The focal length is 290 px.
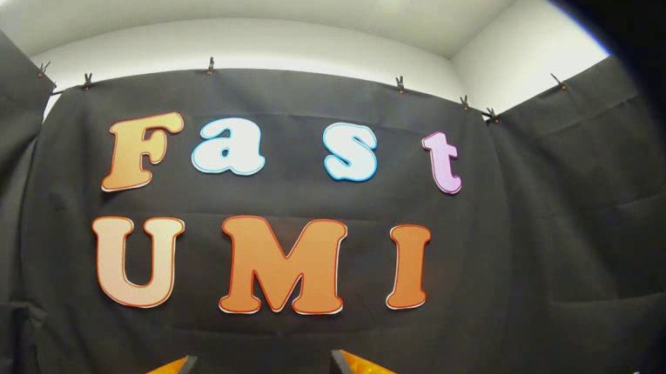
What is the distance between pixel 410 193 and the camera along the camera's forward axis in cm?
99.8

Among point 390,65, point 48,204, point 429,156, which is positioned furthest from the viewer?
point 390,65

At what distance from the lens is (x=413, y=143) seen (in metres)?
1.12

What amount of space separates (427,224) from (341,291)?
414 mm

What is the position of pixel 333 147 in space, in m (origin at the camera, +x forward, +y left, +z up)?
(1.000, -0.004, 0.160)

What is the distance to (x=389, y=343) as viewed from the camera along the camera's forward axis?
0.76 m

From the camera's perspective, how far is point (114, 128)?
820mm

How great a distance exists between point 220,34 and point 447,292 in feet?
5.54

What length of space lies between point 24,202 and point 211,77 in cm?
92.5

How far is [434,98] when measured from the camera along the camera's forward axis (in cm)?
131.7

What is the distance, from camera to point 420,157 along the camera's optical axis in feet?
3.57

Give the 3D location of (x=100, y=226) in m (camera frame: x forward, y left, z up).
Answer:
(0.665, 0.712, -0.105)

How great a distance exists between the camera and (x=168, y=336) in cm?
59.6

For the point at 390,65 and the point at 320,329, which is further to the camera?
the point at 390,65

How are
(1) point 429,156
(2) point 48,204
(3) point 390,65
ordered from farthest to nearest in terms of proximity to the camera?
(3) point 390,65 → (1) point 429,156 → (2) point 48,204

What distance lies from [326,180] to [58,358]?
1172mm

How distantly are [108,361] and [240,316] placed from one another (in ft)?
1.63

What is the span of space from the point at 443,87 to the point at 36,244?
81.09 inches

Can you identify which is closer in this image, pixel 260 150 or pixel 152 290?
pixel 152 290

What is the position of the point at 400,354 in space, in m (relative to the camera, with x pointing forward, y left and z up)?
(0.753, -0.255, -0.587)

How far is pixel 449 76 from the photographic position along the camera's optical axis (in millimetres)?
1578

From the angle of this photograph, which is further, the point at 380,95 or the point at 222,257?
the point at 380,95

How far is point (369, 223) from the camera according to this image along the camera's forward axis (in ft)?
2.95
